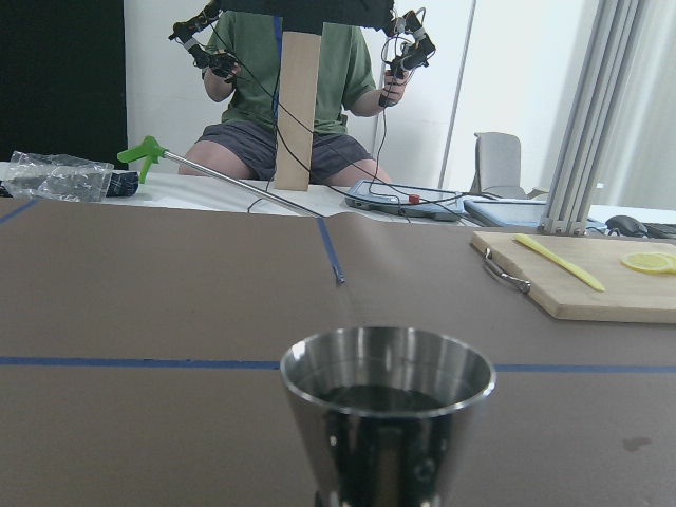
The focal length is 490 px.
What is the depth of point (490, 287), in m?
0.561
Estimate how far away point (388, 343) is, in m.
0.208
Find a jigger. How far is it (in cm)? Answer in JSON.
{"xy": [386, 400], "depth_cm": 20.0}
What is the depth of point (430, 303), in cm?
50.1
